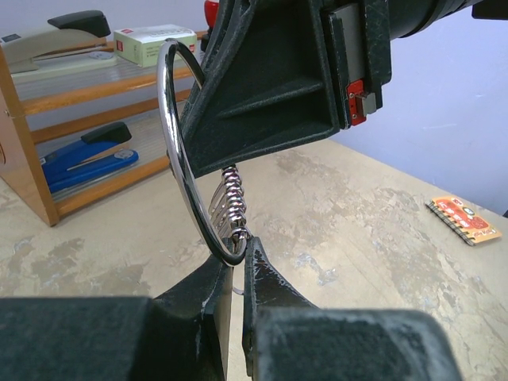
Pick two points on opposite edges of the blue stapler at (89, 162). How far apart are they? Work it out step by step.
Actual span ≈ 5.9 cm
Endpoints: (80, 138), (96, 177)
Span in the image = √((96 − 80)² + (177 − 138)²) = 42 px
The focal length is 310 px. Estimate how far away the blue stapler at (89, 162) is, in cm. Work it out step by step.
Distance from the camera = focal length × actual span / span in the image = 310 × 5.9 / 42 = 43.5 cm
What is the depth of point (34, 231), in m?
0.372
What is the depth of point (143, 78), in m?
0.387
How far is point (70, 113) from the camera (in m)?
0.518
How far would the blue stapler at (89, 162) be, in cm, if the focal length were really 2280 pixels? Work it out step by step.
Distance from the camera = focal length × actual span / span in the image = 2280 × 5.9 / 42 = 320.3 cm
